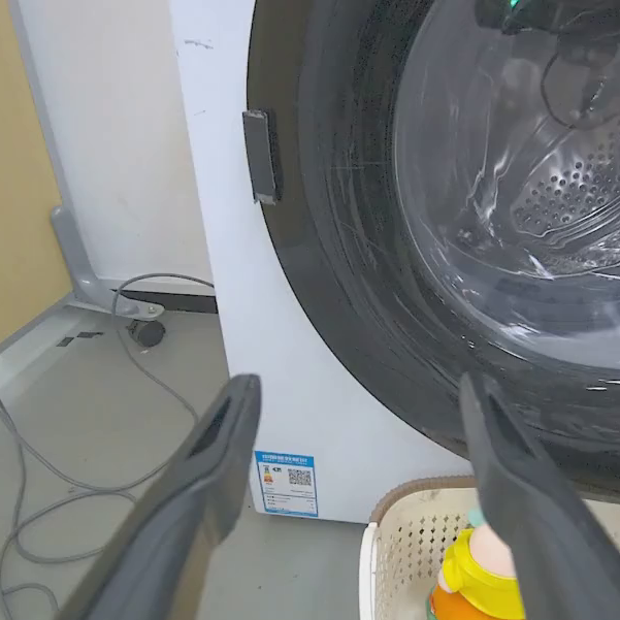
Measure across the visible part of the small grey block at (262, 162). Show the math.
Actual size ~ 6.2 cm
Edges: (256, 109), (268, 203)
Size in pixels = sqrt((268 - 256)**2 + (203 - 109)**2) = 95 px
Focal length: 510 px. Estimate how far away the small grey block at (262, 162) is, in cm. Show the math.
Depth = focal length * actual size / size in pixels = 510 * 6.2 / 95 = 33.3 cm
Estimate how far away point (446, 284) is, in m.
0.443
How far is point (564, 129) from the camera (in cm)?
39.1
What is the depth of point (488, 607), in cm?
48.7
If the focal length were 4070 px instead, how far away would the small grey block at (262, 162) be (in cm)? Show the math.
Depth = focal length * actual size / size in pixels = 4070 * 6.2 / 95 = 265.6 cm
